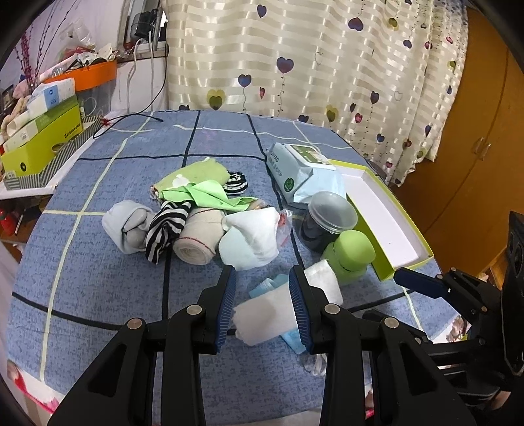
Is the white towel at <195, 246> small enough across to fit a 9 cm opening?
yes
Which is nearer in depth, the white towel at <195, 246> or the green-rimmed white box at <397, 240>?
the white towel
